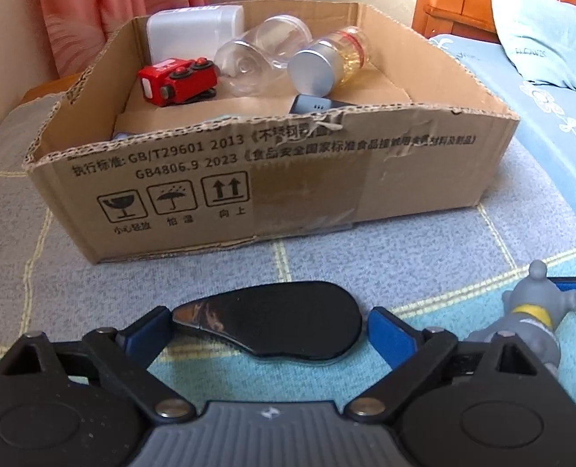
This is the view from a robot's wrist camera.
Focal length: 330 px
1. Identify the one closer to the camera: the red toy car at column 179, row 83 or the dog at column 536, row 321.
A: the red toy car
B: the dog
B
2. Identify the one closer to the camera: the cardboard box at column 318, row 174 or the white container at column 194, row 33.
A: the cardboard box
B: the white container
A
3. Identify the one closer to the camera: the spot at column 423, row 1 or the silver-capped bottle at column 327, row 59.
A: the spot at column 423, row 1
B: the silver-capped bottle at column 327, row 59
B
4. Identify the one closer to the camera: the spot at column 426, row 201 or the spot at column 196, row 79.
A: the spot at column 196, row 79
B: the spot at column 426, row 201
B
